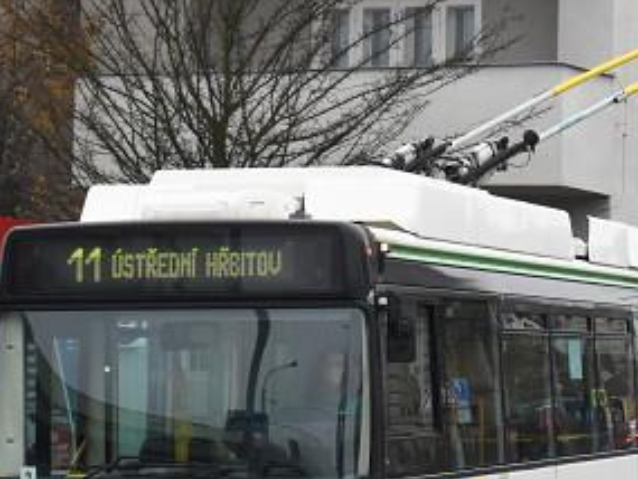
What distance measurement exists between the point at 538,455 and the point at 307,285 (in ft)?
11.5

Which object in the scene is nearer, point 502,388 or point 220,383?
point 220,383

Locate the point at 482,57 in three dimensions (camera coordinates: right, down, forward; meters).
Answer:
(1.94, -2.17, 30.67)

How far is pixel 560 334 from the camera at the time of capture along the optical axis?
56.6 feet

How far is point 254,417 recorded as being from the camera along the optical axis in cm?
1346

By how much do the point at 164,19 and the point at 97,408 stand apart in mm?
13460

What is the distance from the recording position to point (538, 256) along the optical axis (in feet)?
56.0

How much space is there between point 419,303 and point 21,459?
7.85 feet

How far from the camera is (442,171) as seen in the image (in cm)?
2181

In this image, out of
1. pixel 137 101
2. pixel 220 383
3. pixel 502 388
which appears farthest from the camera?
pixel 137 101

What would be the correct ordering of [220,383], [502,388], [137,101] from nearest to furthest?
[220,383]
[502,388]
[137,101]

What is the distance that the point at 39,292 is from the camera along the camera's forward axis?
1397 cm

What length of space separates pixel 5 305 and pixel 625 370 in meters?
6.25

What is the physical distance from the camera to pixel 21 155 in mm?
36447

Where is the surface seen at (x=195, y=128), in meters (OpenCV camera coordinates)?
(-1.20, -1.08, 25.44)

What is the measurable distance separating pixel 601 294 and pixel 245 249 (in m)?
5.21

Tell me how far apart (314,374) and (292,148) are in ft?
45.1

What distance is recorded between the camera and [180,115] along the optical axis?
84.1ft

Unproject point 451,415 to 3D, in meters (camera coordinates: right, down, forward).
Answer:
(0.76, 1.01, 14.89)

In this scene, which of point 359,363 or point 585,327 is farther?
point 585,327

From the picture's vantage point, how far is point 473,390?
50.4 ft

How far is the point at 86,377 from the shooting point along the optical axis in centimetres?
1370

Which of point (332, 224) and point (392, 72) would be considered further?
point (392, 72)
